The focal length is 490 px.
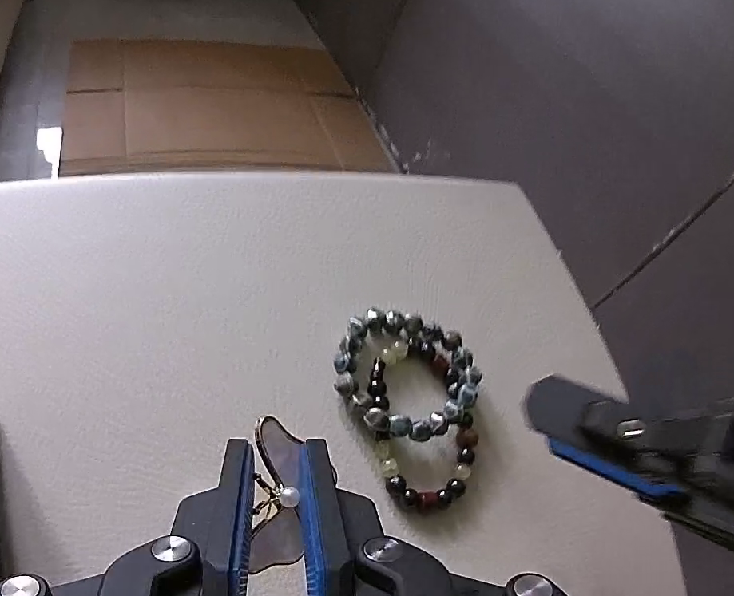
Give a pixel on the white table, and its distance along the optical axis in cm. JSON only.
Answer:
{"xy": [125, 283], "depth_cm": 17.8}

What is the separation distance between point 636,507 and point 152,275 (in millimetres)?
263

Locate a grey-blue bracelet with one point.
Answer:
(353, 359)

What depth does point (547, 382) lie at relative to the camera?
0.462 ft

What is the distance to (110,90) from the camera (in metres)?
0.854

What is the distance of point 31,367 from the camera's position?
0.145 m

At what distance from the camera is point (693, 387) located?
1.649 ft

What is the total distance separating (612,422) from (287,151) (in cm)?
88.5

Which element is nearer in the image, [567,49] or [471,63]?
[567,49]

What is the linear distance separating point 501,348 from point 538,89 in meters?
0.586

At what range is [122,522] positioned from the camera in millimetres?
132

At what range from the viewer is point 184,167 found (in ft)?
2.633

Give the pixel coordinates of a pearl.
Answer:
(289,496)

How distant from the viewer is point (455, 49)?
0.812 metres

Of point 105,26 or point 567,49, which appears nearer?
point 567,49

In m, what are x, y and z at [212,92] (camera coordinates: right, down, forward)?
(-0.313, -0.447, 0.951)

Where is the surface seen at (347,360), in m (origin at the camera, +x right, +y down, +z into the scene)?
(-0.008, 0.024, 0.192)

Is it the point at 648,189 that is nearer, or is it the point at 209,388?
the point at 209,388

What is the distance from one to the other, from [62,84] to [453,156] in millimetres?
805

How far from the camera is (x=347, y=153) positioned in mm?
982
